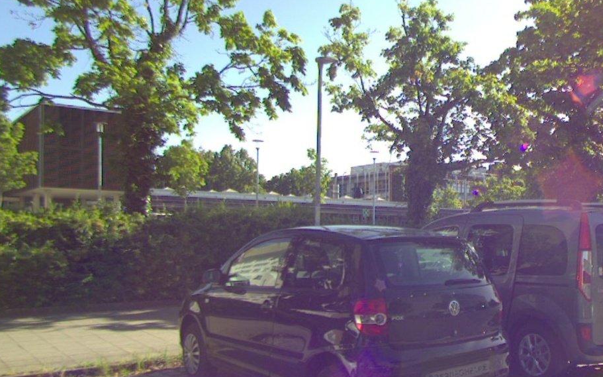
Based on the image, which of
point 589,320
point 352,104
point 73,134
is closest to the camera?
point 589,320

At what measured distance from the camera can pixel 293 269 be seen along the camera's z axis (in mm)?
5434

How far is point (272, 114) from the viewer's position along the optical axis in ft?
49.7

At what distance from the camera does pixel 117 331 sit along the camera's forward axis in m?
9.05

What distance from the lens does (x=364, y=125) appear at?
1838 centimetres

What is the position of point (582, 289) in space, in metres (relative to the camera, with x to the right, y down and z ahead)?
(2.65, 0.91, 5.84)

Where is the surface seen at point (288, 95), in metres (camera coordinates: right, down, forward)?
(-0.20, -1.72, 13.20)

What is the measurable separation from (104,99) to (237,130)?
2.71m

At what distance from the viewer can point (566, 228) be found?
6082 millimetres

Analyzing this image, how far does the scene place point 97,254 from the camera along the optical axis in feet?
37.6

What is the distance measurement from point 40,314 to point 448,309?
7741mm

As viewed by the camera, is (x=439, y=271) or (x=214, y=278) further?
(x=214, y=278)

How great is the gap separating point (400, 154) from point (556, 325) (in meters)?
11.5

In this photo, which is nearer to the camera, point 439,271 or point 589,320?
point 439,271

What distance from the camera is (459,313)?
472 centimetres

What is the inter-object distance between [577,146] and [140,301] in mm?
13771

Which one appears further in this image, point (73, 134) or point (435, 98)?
point (73, 134)

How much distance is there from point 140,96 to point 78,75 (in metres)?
1.04

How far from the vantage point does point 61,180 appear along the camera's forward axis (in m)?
41.0

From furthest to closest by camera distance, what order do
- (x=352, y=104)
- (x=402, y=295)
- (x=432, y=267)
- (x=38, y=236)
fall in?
1. (x=352, y=104)
2. (x=38, y=236)
3. (x=432, y=267)
4. (x=402, y=295)

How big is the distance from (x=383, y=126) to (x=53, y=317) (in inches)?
420

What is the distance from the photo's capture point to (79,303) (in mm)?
11095

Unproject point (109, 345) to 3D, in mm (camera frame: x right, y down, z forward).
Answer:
(-2196, 1778, 8113)
